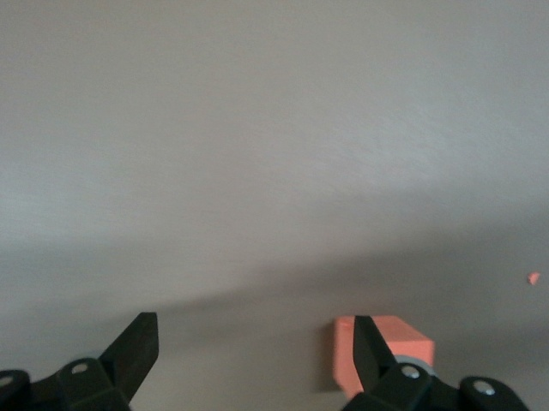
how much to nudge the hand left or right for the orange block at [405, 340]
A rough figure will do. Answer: 4 inches to the right
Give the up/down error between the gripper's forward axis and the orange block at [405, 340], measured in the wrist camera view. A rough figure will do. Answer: 2 inches down
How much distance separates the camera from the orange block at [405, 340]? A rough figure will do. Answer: 10 inches
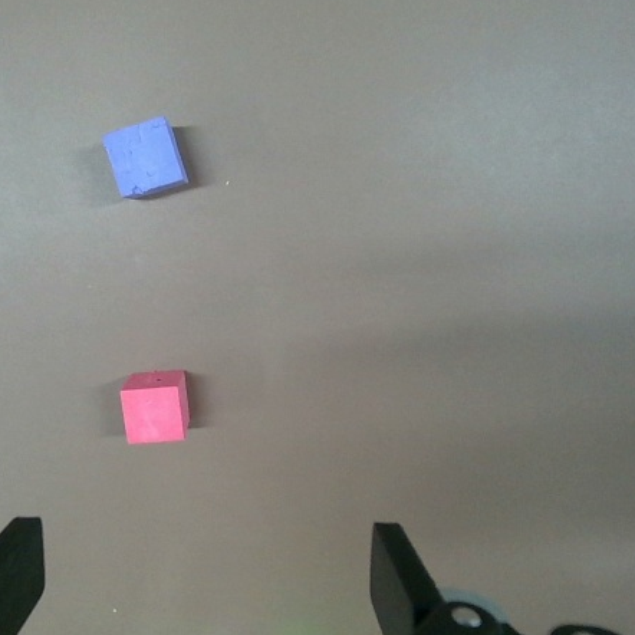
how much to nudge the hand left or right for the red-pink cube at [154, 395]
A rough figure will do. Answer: 3 inches to the left
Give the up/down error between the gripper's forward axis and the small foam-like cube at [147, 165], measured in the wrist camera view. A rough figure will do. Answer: 8 inches up
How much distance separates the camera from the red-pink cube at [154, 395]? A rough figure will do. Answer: 22 inches
